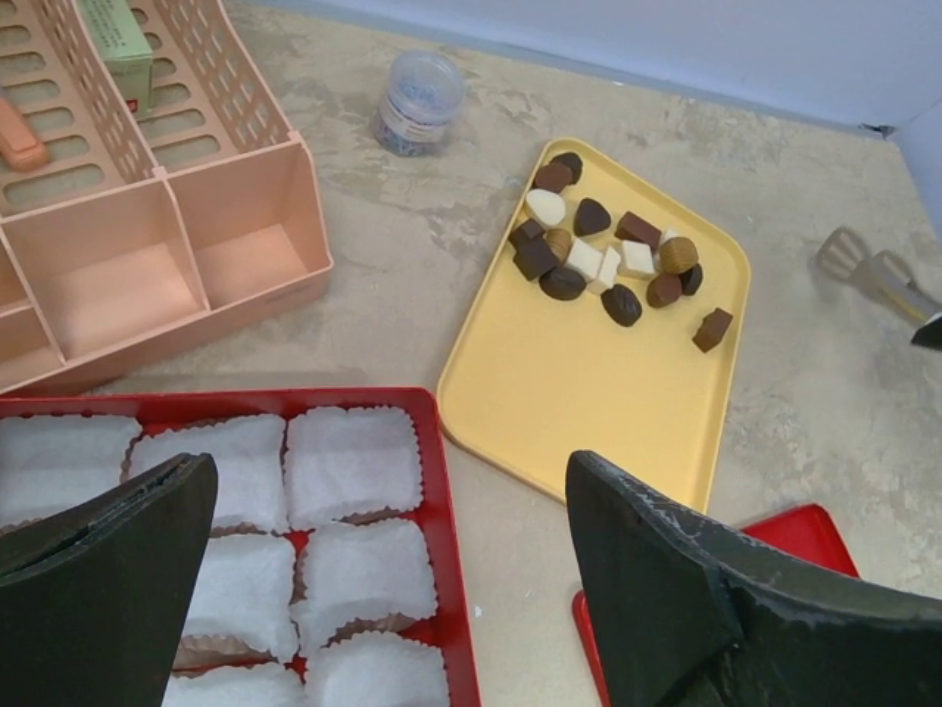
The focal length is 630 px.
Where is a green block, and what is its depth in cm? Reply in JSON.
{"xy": [119, 30], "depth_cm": 38.4}
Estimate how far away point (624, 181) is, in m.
0.562
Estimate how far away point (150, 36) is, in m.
0.457
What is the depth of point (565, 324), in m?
0.490
